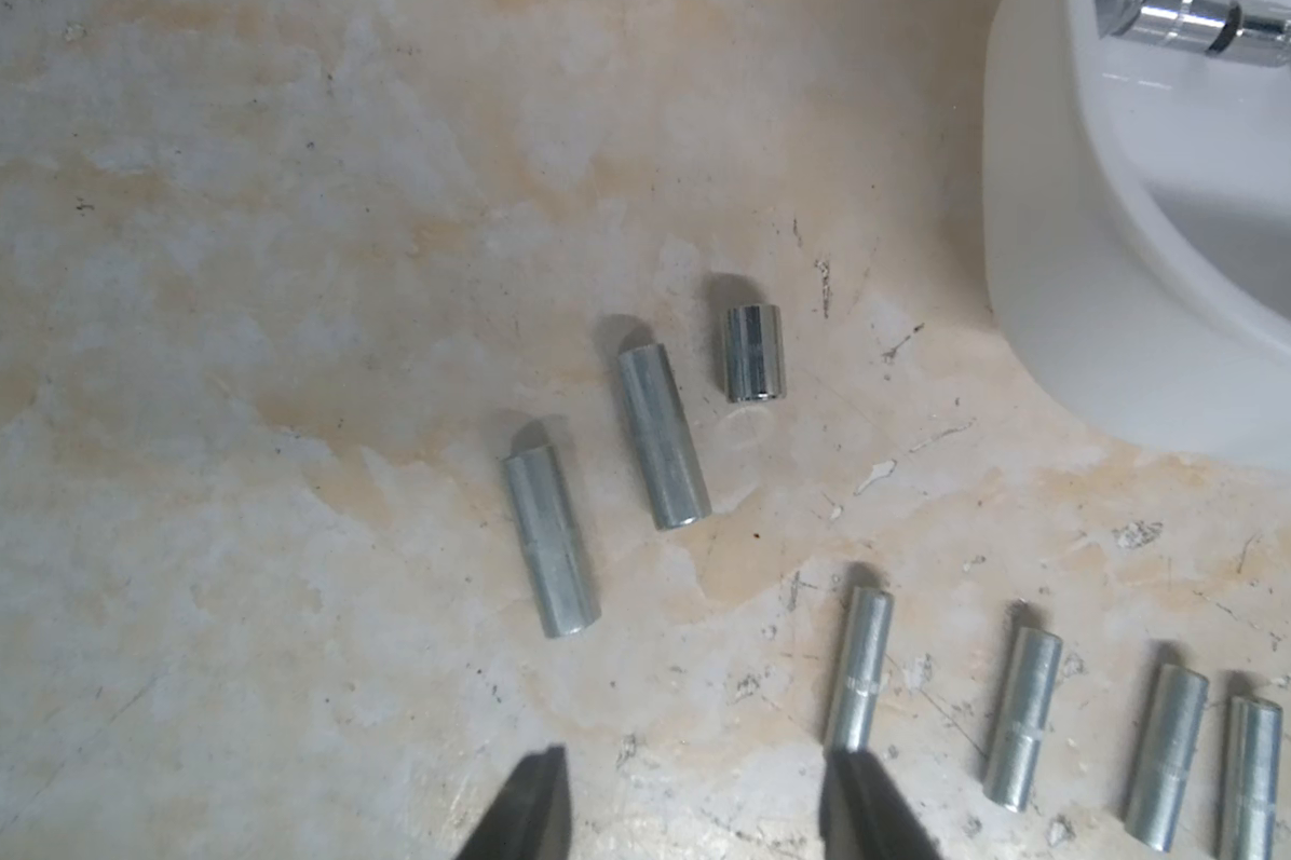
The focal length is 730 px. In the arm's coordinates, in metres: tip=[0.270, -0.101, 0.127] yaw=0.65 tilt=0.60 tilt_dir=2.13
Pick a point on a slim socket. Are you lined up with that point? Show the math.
Slim socket: pixel (1177, 686)
Where the gripper would land if lowered straight down: (691, 617)
Offset right in the image ≈ 0.139 m
Offset up in the image ≈ -0.018 m
Image right, in the arm's axes = (cos(yaw), sin(yaw)) = (cos(0.65), sin(0.65)) = (0.796, 0.605)
Image up, in the arm's axes = (-sin(yaw), cos(yaw)) = (-0.605, 0.796)
Move = offset right × image right + offset up × image up = 0.139 × (0.796, 0.605) + (-0.018) × (-0.605, 0.796) = (0.122, 0.070) m
Target = tip + move = (0.270, -0.101) + (0.122, 0.070) = (0.392, -0.031) m
Distance to move = √(0.122² + 0.070²) = 0.141 m
Lined up (within 0.02 m)? 0.141 ≥ 0.02, so no
